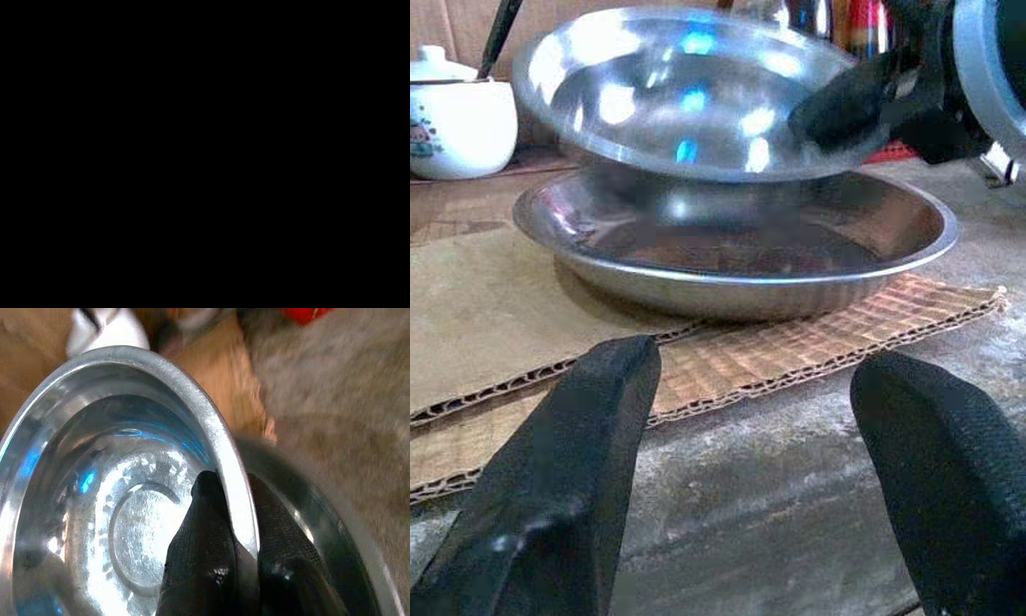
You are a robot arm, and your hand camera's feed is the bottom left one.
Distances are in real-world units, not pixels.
Q: distance between pixel x=25, y=452 and pixel x=110, y=465?
=> Around 0.043 meters.
Which one is closer up, the bowl located at x=122, y=514 or pixel x=220, y=362?
=> The bowl located at x=122, y=514.
Estimate, in the real 3D scene, the distance from pixel x=18, y=325 to the bowl located at x=122, y=514.
=> Around 0.476 meters.
